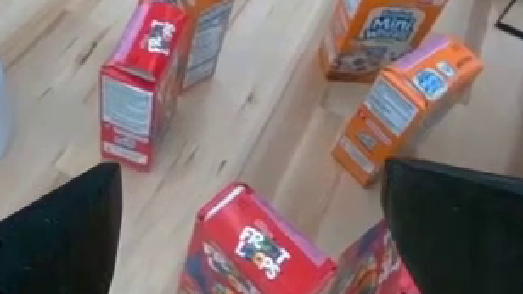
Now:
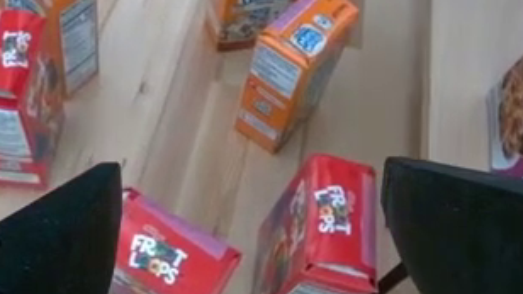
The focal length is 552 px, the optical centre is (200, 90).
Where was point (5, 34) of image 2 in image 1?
[154, 23]
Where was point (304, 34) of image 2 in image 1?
[427, 78]
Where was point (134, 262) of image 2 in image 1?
[241, 251]
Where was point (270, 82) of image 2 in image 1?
[382, 117]
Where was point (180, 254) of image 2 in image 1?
[284, 253]
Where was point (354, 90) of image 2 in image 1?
[454, 144]
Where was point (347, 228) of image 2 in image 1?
hidden
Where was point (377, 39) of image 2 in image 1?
[486, 99]
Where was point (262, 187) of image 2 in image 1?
[349, 216]
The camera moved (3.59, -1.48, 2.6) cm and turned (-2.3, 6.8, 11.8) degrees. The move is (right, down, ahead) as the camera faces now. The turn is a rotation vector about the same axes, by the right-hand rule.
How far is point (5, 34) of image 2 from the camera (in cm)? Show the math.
Same point in image 1: (154, 23)
Lens distortion: small
Corrected for the turn = (154, 23) rotated by (2.3, -6.8, -11.8) degrees = (72, 17)
Parallax in x = 72 - 5 = 67 px
Pixels from centre = 72 - 200 = -128 px
Depth = (focal length · move right - pixels from centre · move ahead) / parallax = (552 · 3.59 - (-128) · 2.6) / 67 = (1981.68 - (-332.8)) / 67 = 2314.48 / 67 = 34.5 cm
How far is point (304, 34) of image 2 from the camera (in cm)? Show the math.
Same point in image 1: (427, 78)
Lens distortion: small
Corrected for the turn = (427, 78) rotated by (2.3, -6.8, -11.8) degrees = (346, 19)
Parallax in x = 346 - 304 = 42 px
Pixels from centre = 346 - 200 = 146 px
Depth = (focal length · move right - pixels from centre · move ahead) / parallax = (552 · 3.59 - 146 · 2.6) / 42 = (1981.68 - 379.6) / 42 = 1602.08 / 42 = 38.1 cm
